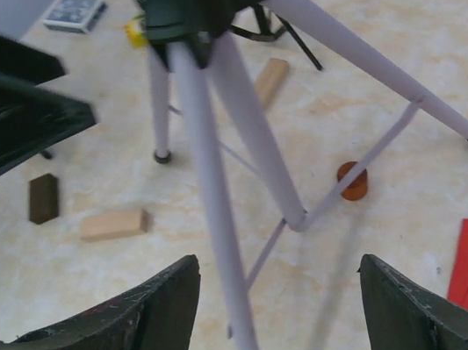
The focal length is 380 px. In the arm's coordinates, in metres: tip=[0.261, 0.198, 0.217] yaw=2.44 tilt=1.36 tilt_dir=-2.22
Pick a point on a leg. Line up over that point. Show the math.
Leg: at (189, 75)
Going straight down, the gripper lands at: (334, 343)
Offset right in the picture ≈ -0.024 m
Offset up in the picture ≈ 0.058 m
Picture right, in the arm's axes = (cos(yaw), sin(yaw)) = (cos(2.44), sin(2.44)) = (-0.764, 0.645)
Picture up, in the arm's axes = (-sin(yaw), cos(yaw)) = (-0.645, -0.764)
Move = offset right * picture right + offset up * picture up = -0.024 * (-0.764, 0.645) + 0.058 * (-0.645, -0.764) = (-0.019, -0.060) m
Target = tip + move = (0.261, 0.198) + (-0.019, -0.060) = (0.242, 0.138) m
Length of the move = sqrt((-0.019)^2 + (-0.060)^2) = 0.063 m
Lined up already (within 0.02 m)? 0.063 >= 0.02, so no
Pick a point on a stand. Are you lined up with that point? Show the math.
Stand: at (191, 42)
Going straight down, the gripper lands at: (334, 343)
Offset right in the picture ≈ -0.020 m
Offset up in the picture ≈ 0.064 m
Picture right, in the arm's axes = (cos(yaw), sin(yaw)) = (cos(2.44), sin(2.44)) = (-0.764, 0.645)
Picture up, in the arm's axes = (-sin(yaw), cos(yaw)) = (-0.645, -0.764)
Move = offset right * picture right + offset up * picture up = -0.020 * (-0.764, 0.645) + 0.064 * (-0.645, -0.764) = (-0.026, -0.062) m
Target = tip + move = (0.261, 0.198) + (-0.026, -0.062) = (0.235, 0.136) m
Length of the move = sqrt((-0.026)^2 + (-0.062)^2) = 0.067 m
Lined up (within 0.02 m)? 0.067 >= 0.02, so no
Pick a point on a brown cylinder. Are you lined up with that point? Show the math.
Brown cylinder: at (355, 191)
Going straight down, the gripper lands at: (334, 343)
Offset right in the picture ≈ 0.030 m
Offset up in the picture ≈ 0.135 m
Picture right, in the arm's axes = (cos(yaw), sin(yaw)) = (cos(2.44), sin(2.44)) = (-0.764, 0.645)
Picture up, in the arm's axes = (-sin(yaw), cos(yaw)) = (-0.645, -0.764)
Move = offset right * picture right + offset up * picture up = 0.030 * (-0.764, 0.645) + 0.135 * (-0.645, -0.764) = (-0.110, -0.084) m
Target = tip + move = (0.261, 0.198) + (-0.110, -0.084) = (0.151, 0.114) m
Length of the move = sqrt((-0.110)^2 + (-0.084)^2) = 0.138 m
Lined up (within 0.02 m)? 0.138 >= 0.02, so no
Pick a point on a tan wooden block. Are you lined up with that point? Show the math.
Tan wooden block: at (114, 225)
Going straight down, the gripper lands at: (334, 343)
Offset right in the picture ≈ -0.233 m
Offset up in the picture ≈ 0.128 m
Picture right, in the arm's axes = (cos(yaw), sin(yaw)) = (cos(2.44), sin(2.44)) = (-0.764, 0.645)
Picture up, in the arm's axes = (-sin(yaw), cos(yaw)) = (-0.645, -0.764)
Move = offset right * picture right + offset up * picture up = -0.233 * (-0.764, 0.645) + 0.128 * (-0.645, -0.764) = (0.095, -0.248) m
Target = tip + move = (0.261, 0.198) + (0.095, -0.248) = (0.356, -0.050) m
Length of the move = sqrt(0.095^2 + (-0.248)^2) = 0.266 m
Lined up (within 0.02 m)? 0.266 >= 0.02, so no
